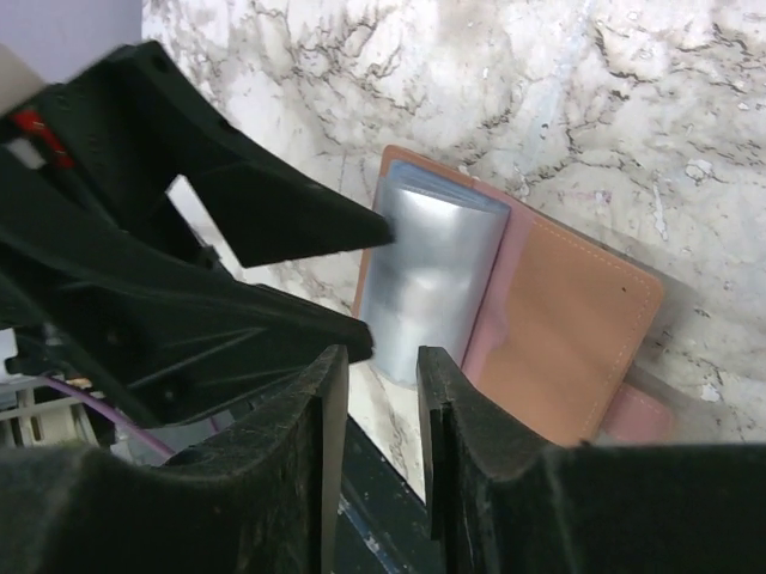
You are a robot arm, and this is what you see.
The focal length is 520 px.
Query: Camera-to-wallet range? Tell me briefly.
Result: Roughly 8.9 inches.
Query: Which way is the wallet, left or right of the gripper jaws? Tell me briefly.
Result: Right.
